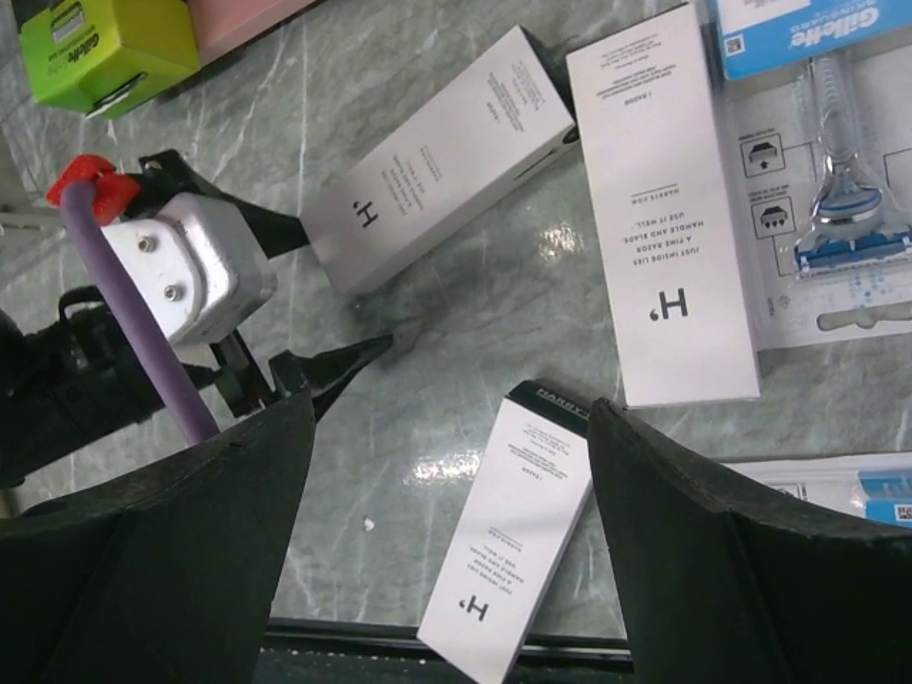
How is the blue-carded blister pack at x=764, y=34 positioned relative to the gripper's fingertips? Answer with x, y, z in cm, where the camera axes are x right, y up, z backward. [12.7, 14.3, -7.7]
